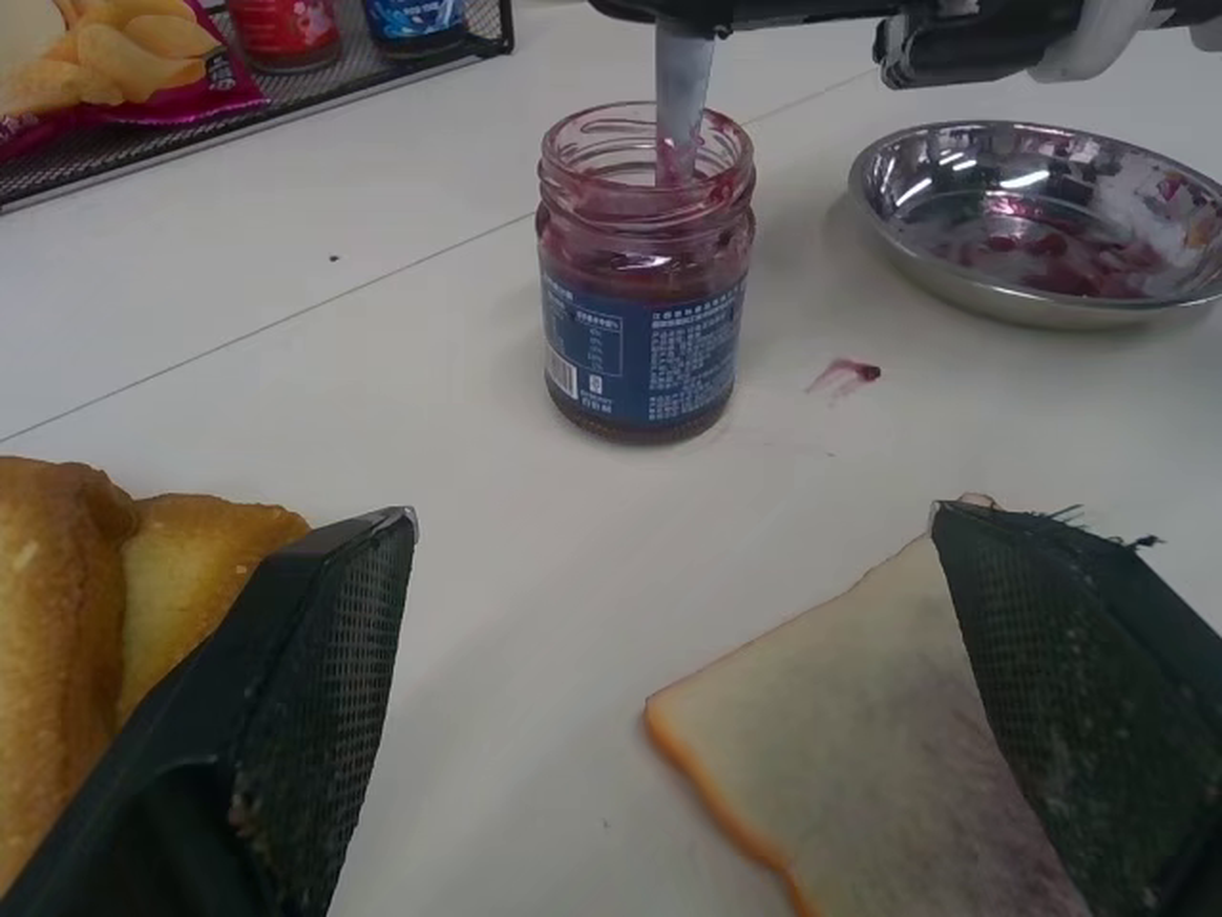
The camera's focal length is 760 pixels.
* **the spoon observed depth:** 181 mm
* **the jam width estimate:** 53 mm
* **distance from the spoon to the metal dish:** 205 mm
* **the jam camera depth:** 175 mm
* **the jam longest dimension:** 89 mm
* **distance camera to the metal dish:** 307 mm
